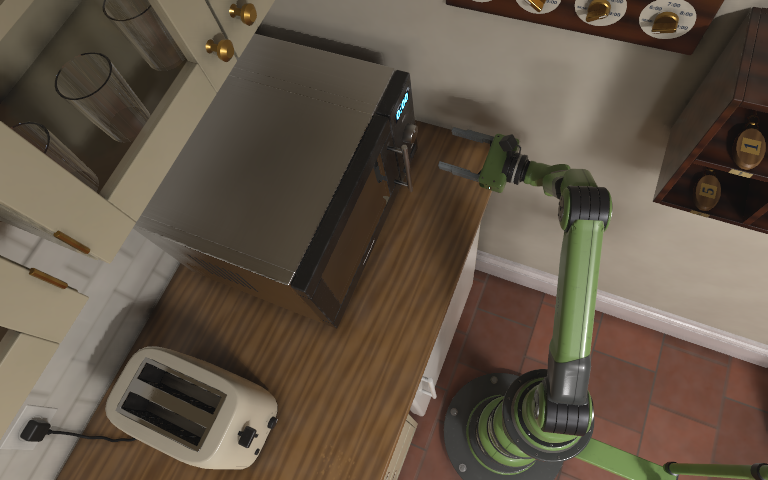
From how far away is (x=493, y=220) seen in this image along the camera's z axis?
5.496ft

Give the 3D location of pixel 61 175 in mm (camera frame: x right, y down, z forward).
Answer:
(-326, -65, 521)

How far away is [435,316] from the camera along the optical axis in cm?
112.2

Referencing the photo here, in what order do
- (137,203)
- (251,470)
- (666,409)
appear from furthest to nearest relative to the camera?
(666,409) → (251,470) → (137,203)

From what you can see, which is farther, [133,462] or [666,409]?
[666,409]

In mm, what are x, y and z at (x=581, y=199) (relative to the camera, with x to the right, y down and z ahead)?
(290, -59, 755)

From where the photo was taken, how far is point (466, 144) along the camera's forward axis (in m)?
1.281

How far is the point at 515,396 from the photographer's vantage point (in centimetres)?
99.9

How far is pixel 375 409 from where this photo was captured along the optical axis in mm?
1062

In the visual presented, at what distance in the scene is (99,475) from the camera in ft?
3.531

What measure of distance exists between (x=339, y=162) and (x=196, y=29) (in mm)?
379

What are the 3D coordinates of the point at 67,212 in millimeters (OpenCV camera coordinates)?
(-333, -29, 542)

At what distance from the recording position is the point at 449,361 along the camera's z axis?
6.438ft

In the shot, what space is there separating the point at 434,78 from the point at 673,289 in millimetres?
1051

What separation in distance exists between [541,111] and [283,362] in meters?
0.781

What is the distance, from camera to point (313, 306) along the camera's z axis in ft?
3.183

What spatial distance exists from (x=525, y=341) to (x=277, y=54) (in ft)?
4.578

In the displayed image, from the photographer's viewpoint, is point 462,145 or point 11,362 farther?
point 462,145

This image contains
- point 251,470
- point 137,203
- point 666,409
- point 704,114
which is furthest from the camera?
point 666,409

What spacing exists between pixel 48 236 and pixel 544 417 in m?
0.747

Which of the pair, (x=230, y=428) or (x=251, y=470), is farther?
(x=251, y=470)

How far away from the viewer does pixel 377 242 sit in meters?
1.207

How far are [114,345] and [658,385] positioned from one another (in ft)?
5.749
